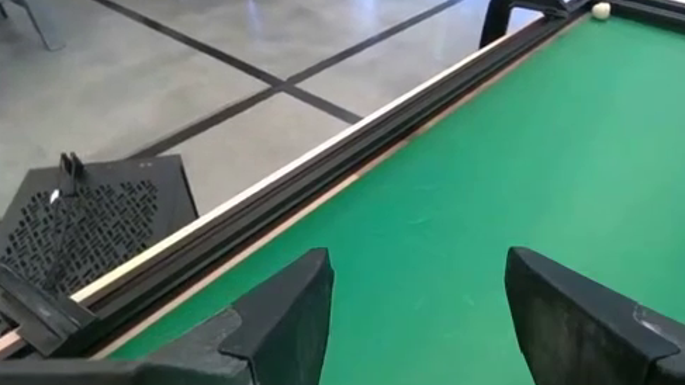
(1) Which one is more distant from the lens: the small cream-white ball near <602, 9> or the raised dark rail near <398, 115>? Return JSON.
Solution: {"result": "small cream-white ball"}
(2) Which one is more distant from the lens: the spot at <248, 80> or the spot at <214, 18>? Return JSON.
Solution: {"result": "spot at <214, 18>"}
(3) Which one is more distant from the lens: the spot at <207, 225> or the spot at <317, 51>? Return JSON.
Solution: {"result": "spot at <317, 51>"}
